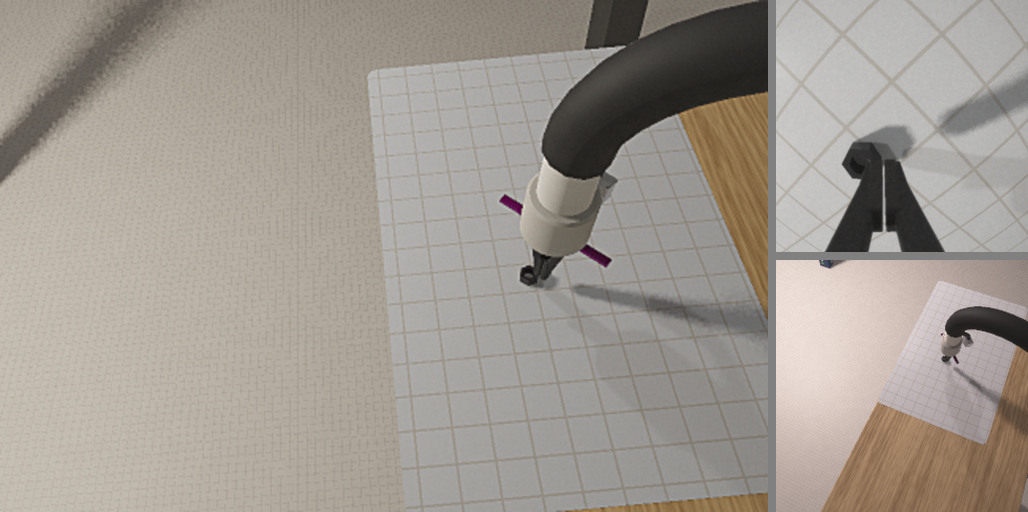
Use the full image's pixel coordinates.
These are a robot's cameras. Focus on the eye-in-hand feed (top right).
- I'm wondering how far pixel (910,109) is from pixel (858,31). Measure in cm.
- around 5.0 cm
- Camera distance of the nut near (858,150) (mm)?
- around 106 mm
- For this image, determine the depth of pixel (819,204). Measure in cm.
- around 13.1 cm
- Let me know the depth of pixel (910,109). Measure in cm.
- around 11.0 cm
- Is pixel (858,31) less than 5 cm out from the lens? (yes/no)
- no
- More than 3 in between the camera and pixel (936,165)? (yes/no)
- yes
